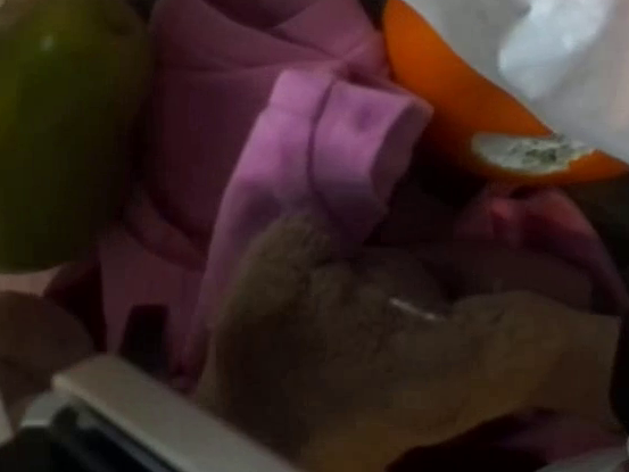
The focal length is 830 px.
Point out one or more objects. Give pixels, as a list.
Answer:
- green fruit (48, 124)
- pink cloth (234, 114)

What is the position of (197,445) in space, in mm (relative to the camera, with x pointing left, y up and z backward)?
(14, -25, -97)

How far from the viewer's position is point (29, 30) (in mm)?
181

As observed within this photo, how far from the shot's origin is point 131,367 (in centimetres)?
11.9

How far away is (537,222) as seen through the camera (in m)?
0.21

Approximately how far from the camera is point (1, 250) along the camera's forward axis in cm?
19.8

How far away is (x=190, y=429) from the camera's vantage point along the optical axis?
0.332 feet

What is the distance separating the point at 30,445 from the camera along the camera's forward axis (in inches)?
4.34

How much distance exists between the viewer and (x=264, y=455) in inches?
3.77

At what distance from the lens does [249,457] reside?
9.5 centimetres
